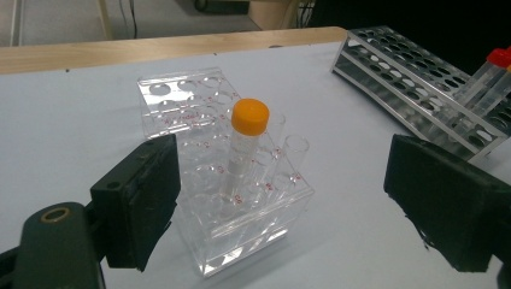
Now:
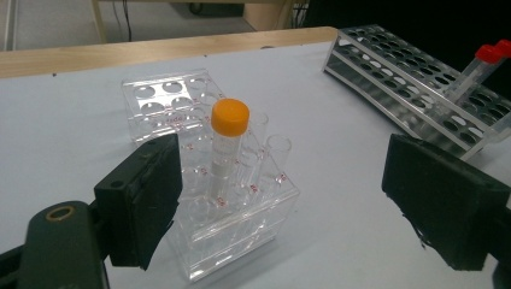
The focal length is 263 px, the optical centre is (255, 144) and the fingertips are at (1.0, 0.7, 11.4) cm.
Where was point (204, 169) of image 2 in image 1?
[221, 166]
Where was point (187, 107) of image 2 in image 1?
[201, 105]
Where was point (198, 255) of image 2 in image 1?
[214, 251]
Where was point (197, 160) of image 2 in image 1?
[213, 158]
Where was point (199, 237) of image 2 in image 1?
[218, 234]
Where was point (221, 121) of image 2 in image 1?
[241, 120]
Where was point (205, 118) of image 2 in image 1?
[220, 117]
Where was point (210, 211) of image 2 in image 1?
[223, 208]
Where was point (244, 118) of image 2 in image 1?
[264, 118]
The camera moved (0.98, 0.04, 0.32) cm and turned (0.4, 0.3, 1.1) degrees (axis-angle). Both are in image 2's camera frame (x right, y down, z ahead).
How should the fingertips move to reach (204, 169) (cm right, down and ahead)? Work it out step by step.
Same point in image 1: (221, 166)
Lens distortion: small
With the camera's turn undone = (221, 166) rotated by (-0.4, -0.3, -1.1) degrees = (220, 169)
Disparity in x = 220 - 204 = 16 px
Pixels from centre = 220 - 255 = -35 px
Depth = (focal length × move right - pixels from centre × move ahead) / disparity = (263 × 0.98 - (-35) × 0.32) / 16 = (257.74 - (-11.2)) / 16 = 268.94 / 16 = 16.8 cm
Right of the camera = (x - centre x) × depth / focal length = (204 - 255) × 16.8 / 263 = -3.3 cm
Down from the camera = (y - centre y) × depth / focal length = (169 - 144) × 16.8 / 263 = 1.6 cm
Offset = (right, down, depth) - fingertips = (-3.3, 1.6, 16.8) - (1.0, 0.7, 11.4) = (-4.3, 0.9, 5.4) cm
Between the fingers? no
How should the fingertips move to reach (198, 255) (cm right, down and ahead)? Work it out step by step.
Same point in image 1: (214, 251)
Lens distortion: small
With the camera's turn undone = (214, 251) rotated by (-0.4, -0.3, -1.1) degrees = (215, 254)
Disparity in x = 215 - 198 = 17 px
Pixels from centre = 215 - 255 = -40 px
Depth = (focal length × move right - pixels from centre × move ahead) / disparity = (263 × 0.98 - (-40) × 0.32) / 17 = (257.74 - (-12.8)) / 17 = 270.54 / 17 = 15.9 cm
Right of the camera = (x - centre x) × depth / focal length = (198 - 255) × 15.9 / 263 = -3.4 cm
Down from the camera = (y - centre y) × depth / focal length = (255 - 144) × 15.9 / 263 = 6.7 cm
Offset = (right, down, depth) - fingertips = (-3.4, 6.7, 15.9) - (1.0, 0.7, 11.4) = (-4.4, 6.0, 4.5) cm
Between the fingers? no
